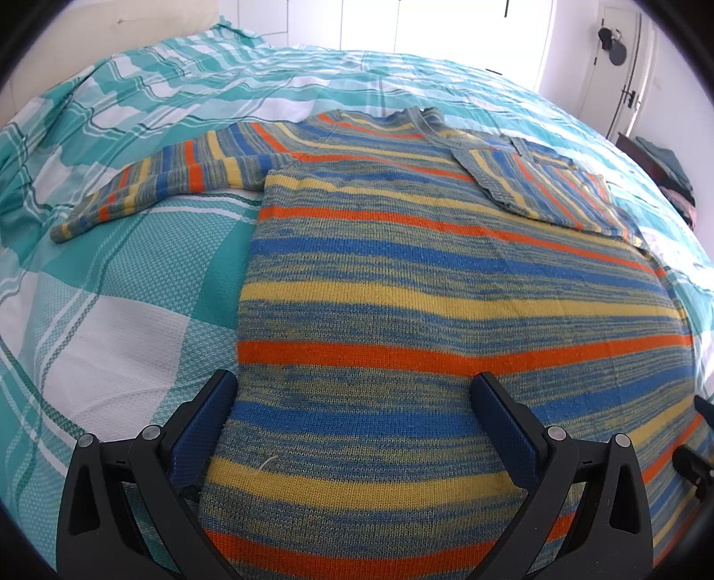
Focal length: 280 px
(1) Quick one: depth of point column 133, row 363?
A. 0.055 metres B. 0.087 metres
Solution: B
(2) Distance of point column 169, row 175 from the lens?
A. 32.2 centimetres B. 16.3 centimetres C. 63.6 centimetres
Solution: B
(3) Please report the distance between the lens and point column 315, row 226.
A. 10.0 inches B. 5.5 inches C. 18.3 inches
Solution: B
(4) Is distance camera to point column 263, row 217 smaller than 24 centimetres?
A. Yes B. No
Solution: A
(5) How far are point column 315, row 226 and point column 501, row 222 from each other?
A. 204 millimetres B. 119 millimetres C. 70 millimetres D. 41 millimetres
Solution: B
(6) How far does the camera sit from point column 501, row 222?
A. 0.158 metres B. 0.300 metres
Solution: A
